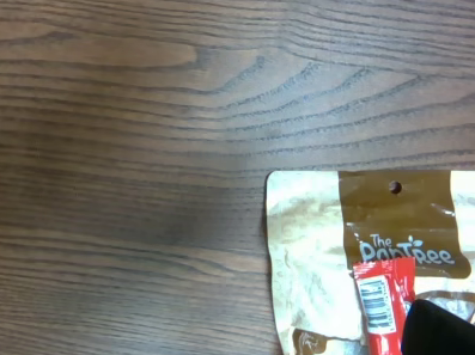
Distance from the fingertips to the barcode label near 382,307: 17.3 centimetres.
